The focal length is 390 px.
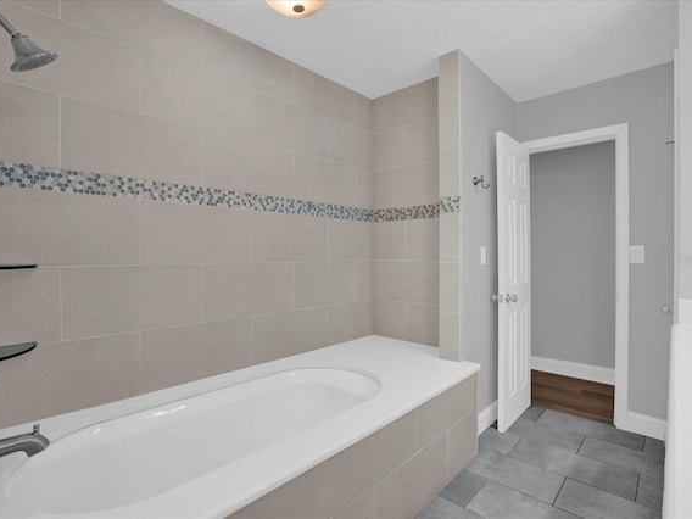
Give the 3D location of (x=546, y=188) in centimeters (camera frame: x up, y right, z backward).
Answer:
(73, 204, -403)

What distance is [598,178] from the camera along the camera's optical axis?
3750mm

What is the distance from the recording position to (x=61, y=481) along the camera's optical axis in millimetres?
1321

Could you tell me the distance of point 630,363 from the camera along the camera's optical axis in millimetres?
2731

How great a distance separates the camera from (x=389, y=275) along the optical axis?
3089 mm

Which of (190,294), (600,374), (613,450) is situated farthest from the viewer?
(600,374)

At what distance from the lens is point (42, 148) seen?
152 centimetres

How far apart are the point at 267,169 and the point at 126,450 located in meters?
1.62

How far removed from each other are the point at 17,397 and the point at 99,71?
140 centimetres

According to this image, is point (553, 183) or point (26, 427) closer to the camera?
point (26, 427)

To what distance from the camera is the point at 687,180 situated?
1.82 metres

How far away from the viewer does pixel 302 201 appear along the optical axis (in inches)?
102

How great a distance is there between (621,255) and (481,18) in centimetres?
185

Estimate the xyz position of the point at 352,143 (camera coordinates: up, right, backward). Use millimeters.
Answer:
(903, 49, -3009)

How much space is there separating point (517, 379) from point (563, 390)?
0.94 metres

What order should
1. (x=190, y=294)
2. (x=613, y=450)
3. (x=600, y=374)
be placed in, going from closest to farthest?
(x=190, y=294) < (x=613, y=450) < (x=600, y=374)

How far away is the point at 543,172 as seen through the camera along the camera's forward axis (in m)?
4.03

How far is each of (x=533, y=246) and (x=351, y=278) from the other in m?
2.28

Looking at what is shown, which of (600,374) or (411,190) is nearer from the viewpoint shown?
(411,190)

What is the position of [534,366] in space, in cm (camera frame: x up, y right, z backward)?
(-112, 197, -413)

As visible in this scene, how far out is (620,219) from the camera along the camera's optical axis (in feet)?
9.05

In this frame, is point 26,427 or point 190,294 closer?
point 26,427

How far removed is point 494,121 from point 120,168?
97.6 inches
